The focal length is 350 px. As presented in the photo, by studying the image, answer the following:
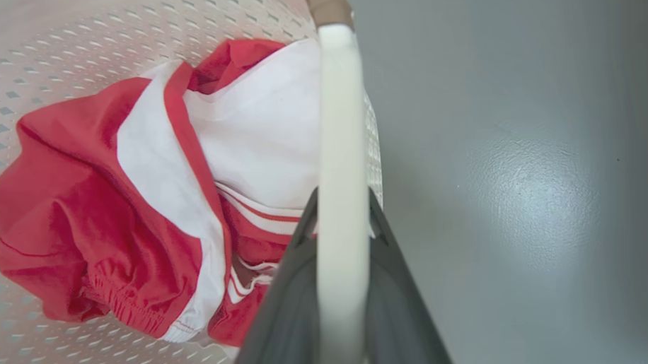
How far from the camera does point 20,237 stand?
186 mm

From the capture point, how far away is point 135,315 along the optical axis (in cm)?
19.1

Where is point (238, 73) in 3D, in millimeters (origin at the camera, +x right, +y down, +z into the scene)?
(-45, -58, 183)

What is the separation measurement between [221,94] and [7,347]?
0.20m

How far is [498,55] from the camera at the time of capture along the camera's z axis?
0.652ft

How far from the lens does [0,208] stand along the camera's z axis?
196 mm

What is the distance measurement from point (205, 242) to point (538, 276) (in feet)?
0.62

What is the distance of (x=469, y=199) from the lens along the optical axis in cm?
20.6

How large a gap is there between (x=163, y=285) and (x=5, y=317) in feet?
0.37

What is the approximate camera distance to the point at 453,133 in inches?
8.17

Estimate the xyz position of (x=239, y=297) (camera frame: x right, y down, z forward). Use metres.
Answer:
(-0.046, 0.063, 0.194)

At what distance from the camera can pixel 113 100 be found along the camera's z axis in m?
0.19

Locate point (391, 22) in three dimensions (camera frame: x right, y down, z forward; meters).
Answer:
(0.044, -0.103, 0.218)

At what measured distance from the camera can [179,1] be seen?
5.83 inches

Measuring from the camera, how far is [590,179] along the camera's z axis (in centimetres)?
18.7

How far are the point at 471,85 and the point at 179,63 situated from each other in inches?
6.73

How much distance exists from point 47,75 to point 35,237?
9.7 centimetres

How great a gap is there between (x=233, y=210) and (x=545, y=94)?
187 millimetres
